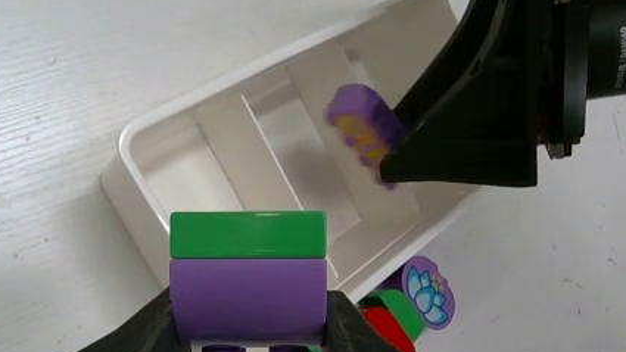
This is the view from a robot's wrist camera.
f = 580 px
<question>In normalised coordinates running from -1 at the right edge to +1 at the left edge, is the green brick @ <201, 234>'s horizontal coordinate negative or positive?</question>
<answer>positive</answer>
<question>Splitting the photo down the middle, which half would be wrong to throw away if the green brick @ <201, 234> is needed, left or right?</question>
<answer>left</answer>
